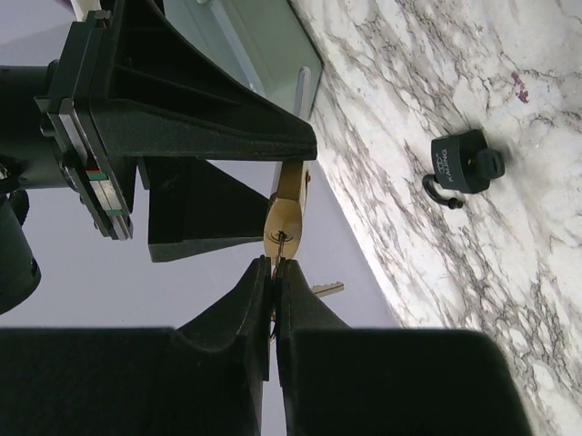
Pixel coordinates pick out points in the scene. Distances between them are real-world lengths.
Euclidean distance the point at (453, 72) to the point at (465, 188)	10.5 centimeters.
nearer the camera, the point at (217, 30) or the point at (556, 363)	The point at (556, 363).
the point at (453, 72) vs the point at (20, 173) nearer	The point at (20, 173).
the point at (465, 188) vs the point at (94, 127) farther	The point at (465, 188).
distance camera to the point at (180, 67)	15.2 centimeters.
